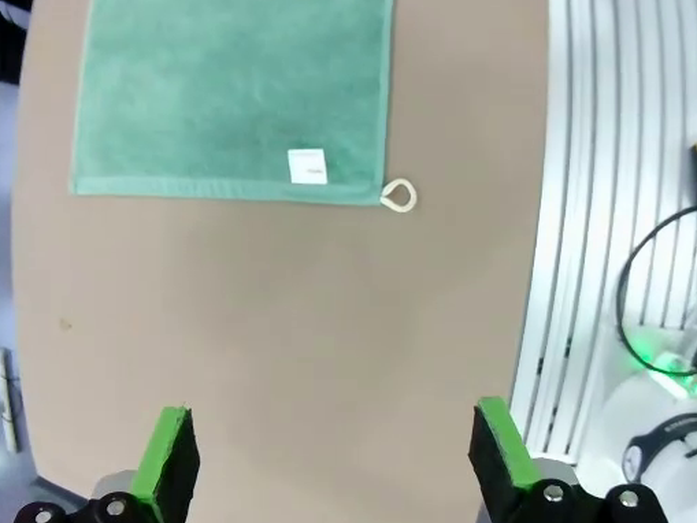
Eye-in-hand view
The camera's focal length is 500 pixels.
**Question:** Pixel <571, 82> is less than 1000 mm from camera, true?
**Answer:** yes

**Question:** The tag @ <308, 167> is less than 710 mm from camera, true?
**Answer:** yes

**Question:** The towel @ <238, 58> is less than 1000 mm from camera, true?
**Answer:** yes

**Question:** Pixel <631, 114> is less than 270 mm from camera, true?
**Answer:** no

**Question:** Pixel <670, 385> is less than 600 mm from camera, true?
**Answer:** yes

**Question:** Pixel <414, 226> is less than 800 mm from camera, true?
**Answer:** yes

